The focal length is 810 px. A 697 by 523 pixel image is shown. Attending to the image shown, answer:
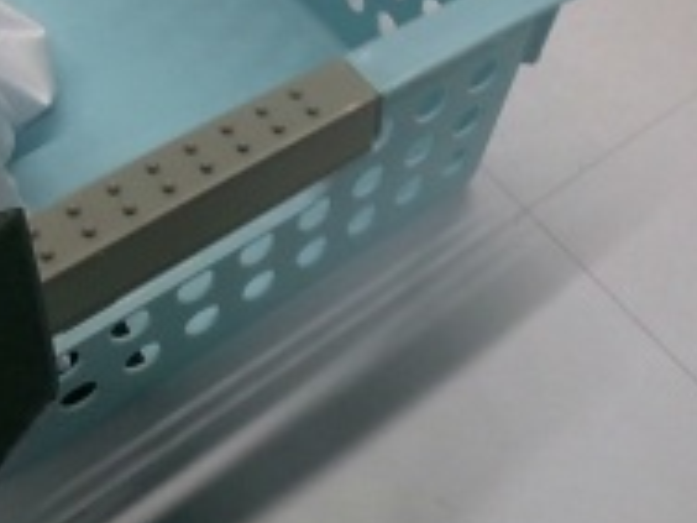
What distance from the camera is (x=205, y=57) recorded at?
0.242 metres

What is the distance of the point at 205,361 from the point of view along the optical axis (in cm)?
19.3

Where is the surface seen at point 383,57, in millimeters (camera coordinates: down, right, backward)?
(-33, 6, -133)

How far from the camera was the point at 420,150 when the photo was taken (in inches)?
7.31

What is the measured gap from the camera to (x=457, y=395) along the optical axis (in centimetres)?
19.1

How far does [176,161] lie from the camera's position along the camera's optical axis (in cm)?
12.0

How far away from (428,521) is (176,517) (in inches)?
2.17

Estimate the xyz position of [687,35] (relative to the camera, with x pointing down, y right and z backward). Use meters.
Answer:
(-0.073, 0.110, -0.260)

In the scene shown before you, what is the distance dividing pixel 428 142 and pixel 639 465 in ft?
0.296

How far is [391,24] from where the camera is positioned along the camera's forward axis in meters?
0.221

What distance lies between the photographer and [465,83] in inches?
6.76

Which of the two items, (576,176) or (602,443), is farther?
(576,176)

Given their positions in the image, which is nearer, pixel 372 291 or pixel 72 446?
pixel 72 446

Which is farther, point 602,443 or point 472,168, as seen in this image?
point 472,168

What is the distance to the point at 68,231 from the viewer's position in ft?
0.369

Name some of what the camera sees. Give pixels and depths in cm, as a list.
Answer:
- basket (417,35): 13.6 cm

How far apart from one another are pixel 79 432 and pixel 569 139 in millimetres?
155

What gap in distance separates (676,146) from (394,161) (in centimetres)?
10.5
